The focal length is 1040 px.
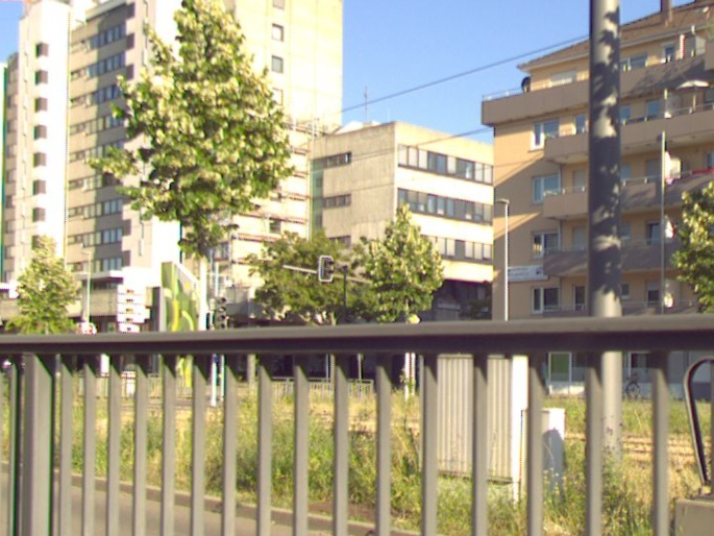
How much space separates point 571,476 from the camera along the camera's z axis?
9001 mm

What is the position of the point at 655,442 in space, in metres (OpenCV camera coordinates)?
(5.56, 3.15, 18.76)

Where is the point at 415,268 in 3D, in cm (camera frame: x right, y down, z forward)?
(184, 2, 3162)

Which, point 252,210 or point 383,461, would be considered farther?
point 252,210

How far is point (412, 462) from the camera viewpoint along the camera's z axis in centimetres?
996

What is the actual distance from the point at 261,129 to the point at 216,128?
1162 millimetres

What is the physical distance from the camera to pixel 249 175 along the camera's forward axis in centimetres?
1471

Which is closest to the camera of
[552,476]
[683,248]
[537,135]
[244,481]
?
[552,476]

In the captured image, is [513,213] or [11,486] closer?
[11,486]

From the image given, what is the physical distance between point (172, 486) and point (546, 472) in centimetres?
433

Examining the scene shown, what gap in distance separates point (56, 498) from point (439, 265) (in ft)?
70.5

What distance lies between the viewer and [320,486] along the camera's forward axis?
405 inches

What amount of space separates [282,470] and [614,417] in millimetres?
3272

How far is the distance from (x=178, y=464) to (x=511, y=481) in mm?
4514

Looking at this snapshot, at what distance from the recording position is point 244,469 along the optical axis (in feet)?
34.1

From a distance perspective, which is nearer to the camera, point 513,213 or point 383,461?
point 383,461

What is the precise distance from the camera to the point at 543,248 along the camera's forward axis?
52.4 meters

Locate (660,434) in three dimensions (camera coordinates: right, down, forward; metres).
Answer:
(6.23, 3.30, 20.63)

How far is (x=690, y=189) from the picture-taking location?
44.4m

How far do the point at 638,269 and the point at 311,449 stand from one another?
126ft

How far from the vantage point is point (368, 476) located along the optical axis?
9765 mm

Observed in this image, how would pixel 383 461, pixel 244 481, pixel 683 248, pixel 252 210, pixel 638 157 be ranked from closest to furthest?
pixel 244 481, pixel 383 461, pixel 252 210, pixel 683 248, pixel 638 157

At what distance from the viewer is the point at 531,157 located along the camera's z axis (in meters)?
53.2
